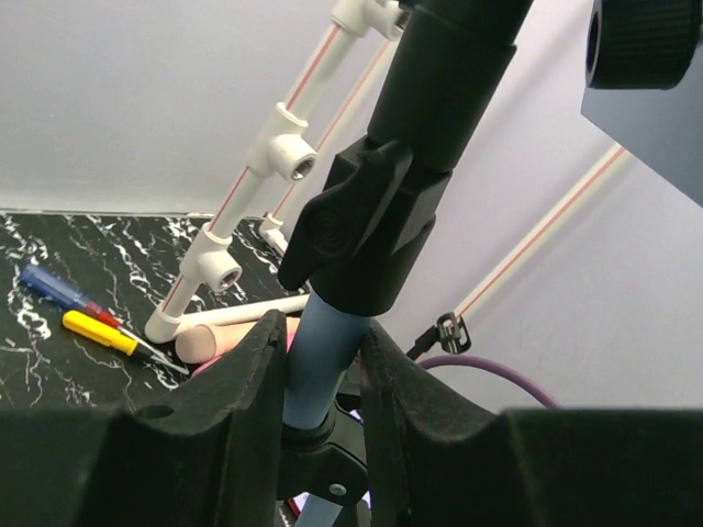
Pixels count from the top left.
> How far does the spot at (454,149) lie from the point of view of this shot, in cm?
Roughly 10.4 centimetres.
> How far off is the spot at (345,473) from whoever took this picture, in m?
Roughly 0.153 metres.
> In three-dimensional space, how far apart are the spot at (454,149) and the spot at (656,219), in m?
Around 0.733 metres.
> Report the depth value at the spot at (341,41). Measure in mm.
About 399 millimetres from the camera.
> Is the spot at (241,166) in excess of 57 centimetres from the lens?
yes
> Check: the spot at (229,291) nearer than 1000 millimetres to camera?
yes
